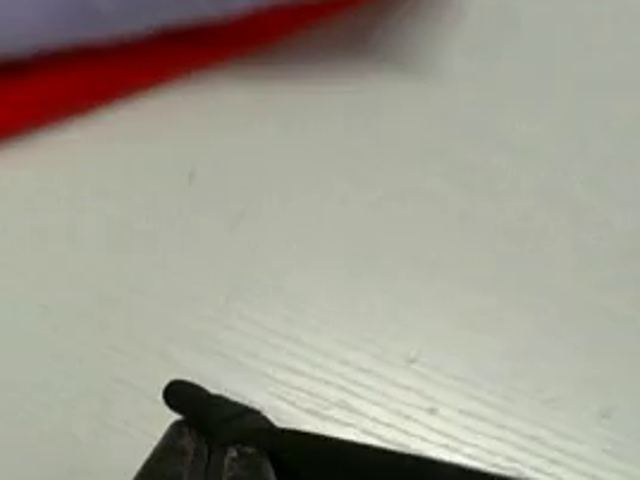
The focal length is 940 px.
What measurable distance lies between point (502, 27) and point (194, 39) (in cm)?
11.9

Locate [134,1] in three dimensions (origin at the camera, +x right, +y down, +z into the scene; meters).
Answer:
(-0.063, -0.080, 0.323)

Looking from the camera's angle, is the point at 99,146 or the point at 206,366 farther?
the point at 99,146

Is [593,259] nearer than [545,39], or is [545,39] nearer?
[593,259]

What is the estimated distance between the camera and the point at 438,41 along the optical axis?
376 millimetres

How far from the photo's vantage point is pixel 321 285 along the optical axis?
340 mm

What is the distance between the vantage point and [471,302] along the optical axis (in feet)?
1.11

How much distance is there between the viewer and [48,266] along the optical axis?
34.3 cm

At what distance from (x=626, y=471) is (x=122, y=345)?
0.588 feet

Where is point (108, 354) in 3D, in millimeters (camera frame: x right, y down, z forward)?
(-76, 41, 331)

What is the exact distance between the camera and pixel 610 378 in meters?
0.33

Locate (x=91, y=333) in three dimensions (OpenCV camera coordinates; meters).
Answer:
(-0.083, 0.034, 0.334)

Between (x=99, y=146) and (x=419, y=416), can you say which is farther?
(x=99, y=146)

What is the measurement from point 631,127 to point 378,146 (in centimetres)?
9.4

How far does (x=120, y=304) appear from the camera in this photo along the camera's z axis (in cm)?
33.8

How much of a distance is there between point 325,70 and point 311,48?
1.1cm

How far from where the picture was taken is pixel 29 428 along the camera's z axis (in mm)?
322

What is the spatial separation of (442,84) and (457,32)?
2.3 centimetres

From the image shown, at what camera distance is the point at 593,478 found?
31.5cm

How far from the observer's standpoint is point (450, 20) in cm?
37.9
